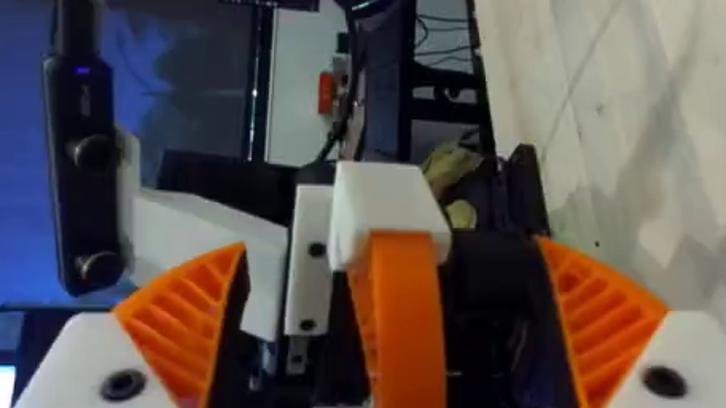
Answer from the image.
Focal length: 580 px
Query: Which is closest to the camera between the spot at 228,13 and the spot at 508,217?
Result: The spot at 508,217 is nearer the lens.
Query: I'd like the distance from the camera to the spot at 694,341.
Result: Somewhere near 0.11 m.
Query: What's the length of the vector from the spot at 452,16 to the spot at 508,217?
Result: About 2.04 m, straight-line.
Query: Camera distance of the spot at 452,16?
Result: 2.35 m from the camera.
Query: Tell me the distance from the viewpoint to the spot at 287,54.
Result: Looks like 2.58 m.
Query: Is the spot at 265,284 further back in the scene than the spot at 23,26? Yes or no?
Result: no
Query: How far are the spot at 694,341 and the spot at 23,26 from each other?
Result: ~2.74 m
